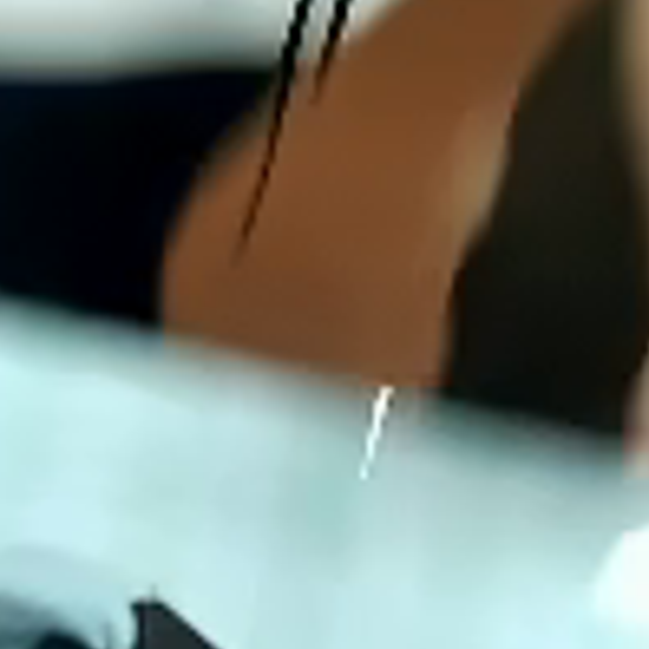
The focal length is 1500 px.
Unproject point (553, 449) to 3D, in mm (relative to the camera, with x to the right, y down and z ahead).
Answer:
(122, 67, 833)

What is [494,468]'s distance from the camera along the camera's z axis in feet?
2.64

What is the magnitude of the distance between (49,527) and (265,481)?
0.377 feet

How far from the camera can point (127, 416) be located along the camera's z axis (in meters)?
0.78

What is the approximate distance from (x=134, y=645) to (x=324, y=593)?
56.9cm

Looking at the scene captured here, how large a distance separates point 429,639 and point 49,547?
18.9 centimetres

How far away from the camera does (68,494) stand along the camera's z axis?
73.9 cm

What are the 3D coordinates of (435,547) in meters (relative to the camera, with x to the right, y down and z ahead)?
(0.055, 0.112, 0.769)

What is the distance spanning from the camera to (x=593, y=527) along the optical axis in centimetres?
79.6

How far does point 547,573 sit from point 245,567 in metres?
0.15

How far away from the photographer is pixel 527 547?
2.560 feet

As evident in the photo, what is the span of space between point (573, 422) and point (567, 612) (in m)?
0.17

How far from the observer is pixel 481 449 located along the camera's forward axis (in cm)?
81.3

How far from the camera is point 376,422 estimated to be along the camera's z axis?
810mm

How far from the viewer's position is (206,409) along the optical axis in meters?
0.79

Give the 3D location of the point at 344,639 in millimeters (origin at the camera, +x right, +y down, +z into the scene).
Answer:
(9, 151, 725)

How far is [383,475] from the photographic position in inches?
31.02
